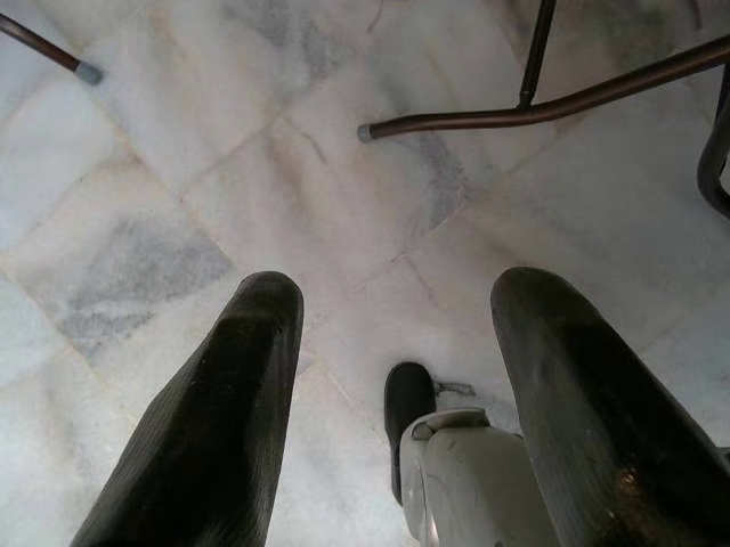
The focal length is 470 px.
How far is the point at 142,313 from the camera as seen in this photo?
0.652 meters

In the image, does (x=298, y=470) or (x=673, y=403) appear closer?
(x=673, y=403)

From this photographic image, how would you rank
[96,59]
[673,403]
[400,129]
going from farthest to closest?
[96,59] > [400,129] > [673,403]

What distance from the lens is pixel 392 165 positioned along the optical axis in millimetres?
673

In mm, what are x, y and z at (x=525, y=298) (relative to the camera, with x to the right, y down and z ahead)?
(30, 4, 90)

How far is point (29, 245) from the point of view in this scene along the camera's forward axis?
66.1cm

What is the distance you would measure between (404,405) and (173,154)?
0.481 metres

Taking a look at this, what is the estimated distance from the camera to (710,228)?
2.181 feet

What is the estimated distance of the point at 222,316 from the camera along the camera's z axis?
0.255 feet

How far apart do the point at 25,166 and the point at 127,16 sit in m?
0.269

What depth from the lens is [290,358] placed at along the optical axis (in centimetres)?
8.3

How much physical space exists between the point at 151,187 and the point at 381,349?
405mm

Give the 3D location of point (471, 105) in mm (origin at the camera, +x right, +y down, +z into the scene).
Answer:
(154, -253, 685)

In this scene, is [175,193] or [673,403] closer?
[673,403]

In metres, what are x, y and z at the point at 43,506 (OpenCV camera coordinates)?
(-0.439, 0.312, 0.629)

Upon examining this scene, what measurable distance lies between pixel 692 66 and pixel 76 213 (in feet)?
2.496

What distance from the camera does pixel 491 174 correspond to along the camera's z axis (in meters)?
0.672

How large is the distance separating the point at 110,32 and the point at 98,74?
7.1cm

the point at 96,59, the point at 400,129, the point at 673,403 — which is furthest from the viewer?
the point at 96,59

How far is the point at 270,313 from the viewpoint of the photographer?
0.076 meters

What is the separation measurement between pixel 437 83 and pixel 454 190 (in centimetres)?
16.6

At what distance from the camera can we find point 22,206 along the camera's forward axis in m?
0.666
